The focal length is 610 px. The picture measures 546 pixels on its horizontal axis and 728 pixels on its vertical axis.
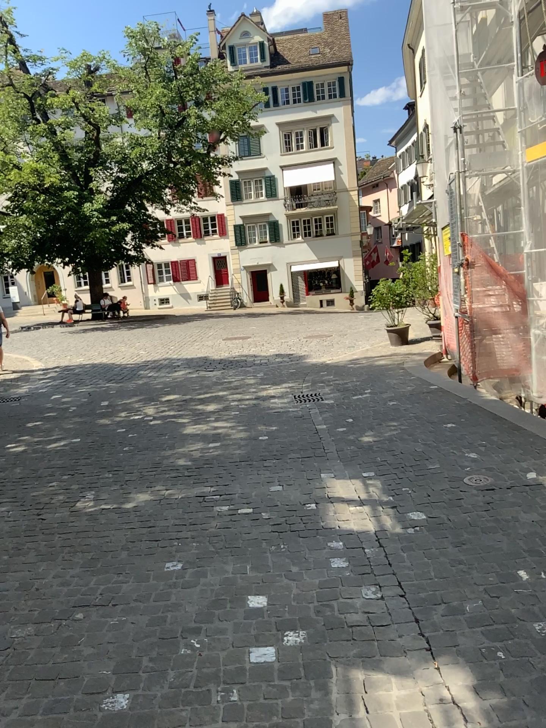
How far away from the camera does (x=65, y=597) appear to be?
2998 millimetres

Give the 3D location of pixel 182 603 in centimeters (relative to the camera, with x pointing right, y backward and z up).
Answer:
(-43, -287, -114)

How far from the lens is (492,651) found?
7.66 feet

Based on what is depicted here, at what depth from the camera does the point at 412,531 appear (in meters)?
3.46

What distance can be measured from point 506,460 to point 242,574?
2.30 meters

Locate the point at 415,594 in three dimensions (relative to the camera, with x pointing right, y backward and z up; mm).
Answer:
(646, -2785, -1065)

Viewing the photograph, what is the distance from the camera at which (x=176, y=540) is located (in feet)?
11.8

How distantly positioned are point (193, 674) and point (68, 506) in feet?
7.41

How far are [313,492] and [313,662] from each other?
6.28ft

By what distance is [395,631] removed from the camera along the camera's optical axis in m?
2.52

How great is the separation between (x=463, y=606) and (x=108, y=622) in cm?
158

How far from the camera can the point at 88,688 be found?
2283mm

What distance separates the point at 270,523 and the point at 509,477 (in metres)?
1.66

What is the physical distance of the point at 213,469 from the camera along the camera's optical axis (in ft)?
16.0

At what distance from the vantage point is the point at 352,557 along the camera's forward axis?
10.6 ft

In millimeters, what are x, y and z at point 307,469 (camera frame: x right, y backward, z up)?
(257, -4727, -835)

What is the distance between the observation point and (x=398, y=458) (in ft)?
15.6
